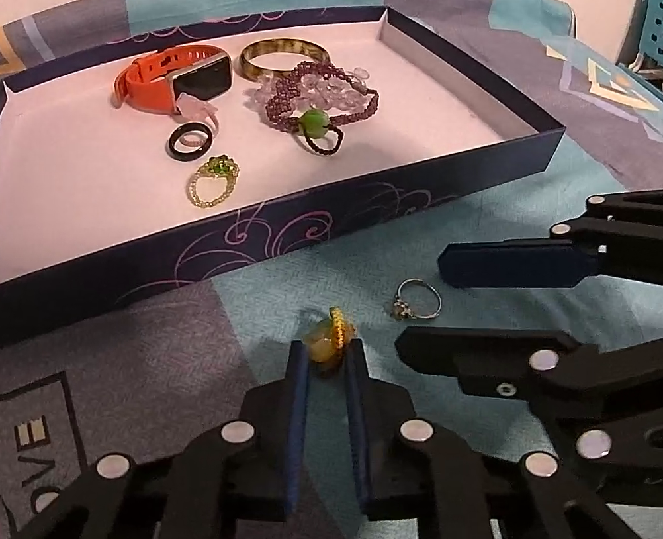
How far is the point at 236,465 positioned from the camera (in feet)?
0.230

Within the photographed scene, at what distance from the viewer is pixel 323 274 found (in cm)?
15.3

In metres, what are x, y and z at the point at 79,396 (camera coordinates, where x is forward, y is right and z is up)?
(0.111, -0.083, -0.043)

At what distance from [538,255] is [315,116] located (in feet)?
0.408

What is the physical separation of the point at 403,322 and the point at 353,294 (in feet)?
0.069

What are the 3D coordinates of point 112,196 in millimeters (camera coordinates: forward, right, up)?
(163, -99, 32)

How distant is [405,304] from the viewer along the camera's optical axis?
0.147 m

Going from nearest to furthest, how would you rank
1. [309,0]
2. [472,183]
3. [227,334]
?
[227,334] → [472,183] → [309,0]

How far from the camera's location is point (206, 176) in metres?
0.175

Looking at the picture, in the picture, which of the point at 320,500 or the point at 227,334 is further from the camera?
the point at 227,334

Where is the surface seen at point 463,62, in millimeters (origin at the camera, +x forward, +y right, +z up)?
(237, 90, 137)

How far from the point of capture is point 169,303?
13.8cm

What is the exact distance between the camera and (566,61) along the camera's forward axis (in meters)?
0.353

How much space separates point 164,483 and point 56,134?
0.697ft

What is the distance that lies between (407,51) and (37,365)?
307 mm

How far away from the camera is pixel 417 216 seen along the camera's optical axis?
0.578ft

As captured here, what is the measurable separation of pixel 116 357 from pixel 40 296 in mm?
33

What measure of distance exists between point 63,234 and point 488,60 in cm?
34.1

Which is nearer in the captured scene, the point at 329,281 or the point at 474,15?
the point at 329,281

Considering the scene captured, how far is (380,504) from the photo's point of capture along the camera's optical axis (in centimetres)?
6.7

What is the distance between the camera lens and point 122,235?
0.495 ft

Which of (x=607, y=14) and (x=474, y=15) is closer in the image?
(x=474, y=15)

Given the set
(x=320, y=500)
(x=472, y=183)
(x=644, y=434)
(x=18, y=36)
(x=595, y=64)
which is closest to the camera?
(x=644, y=434)
